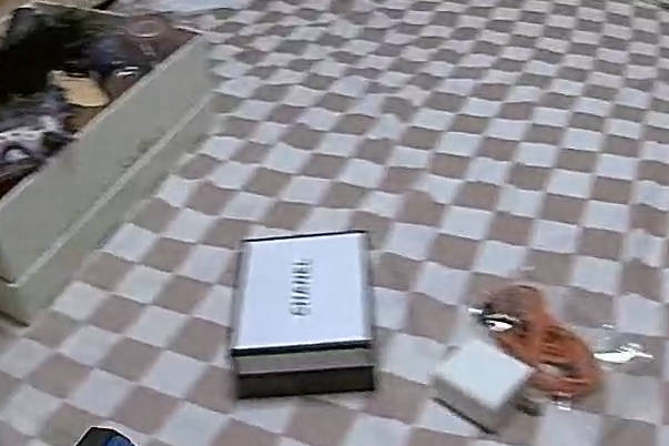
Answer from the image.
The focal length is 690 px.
Is the white charger at (480,386) closest to the left or right edge of the photo?
A. left B. right
B
Should someone behind the camera, looking the same way, grab the white charger at (480,386) with their right or left hand to avoid reaching across their body?
A. right B. left
A
